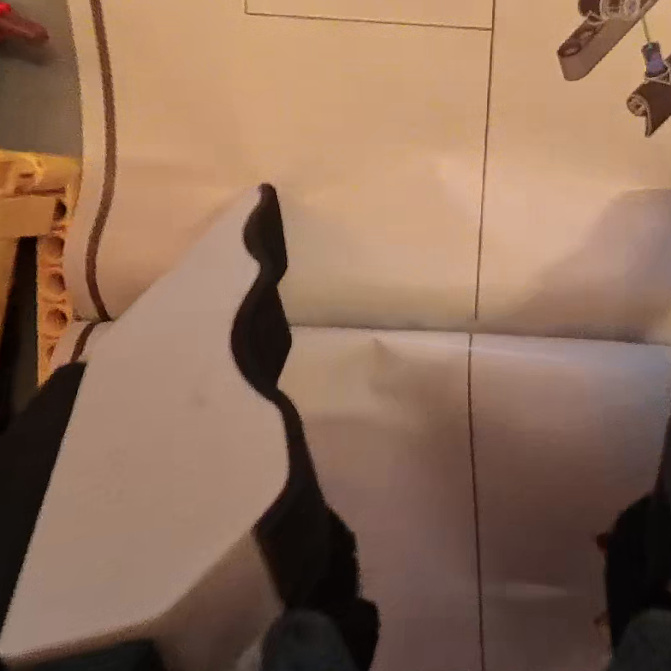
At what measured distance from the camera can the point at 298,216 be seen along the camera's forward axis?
5.95 inches

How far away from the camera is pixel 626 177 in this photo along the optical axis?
134 mm

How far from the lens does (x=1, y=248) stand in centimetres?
15.0

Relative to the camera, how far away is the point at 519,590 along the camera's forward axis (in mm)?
155

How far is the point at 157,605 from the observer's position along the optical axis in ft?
0.230

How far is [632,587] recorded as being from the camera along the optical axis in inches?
5.68

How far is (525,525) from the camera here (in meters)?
0.148
